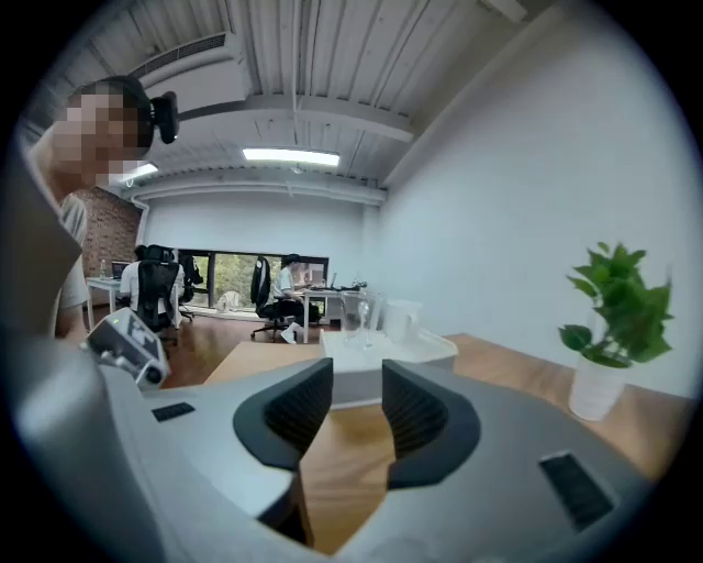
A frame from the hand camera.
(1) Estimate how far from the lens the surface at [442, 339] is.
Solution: 0.316 m
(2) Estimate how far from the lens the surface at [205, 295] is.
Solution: 2.984 m
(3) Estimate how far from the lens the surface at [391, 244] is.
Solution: 2.499 m
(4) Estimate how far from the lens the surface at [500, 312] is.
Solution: 0.844 m
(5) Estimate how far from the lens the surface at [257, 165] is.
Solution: 2.606 m
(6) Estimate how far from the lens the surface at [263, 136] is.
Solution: 1.907 m
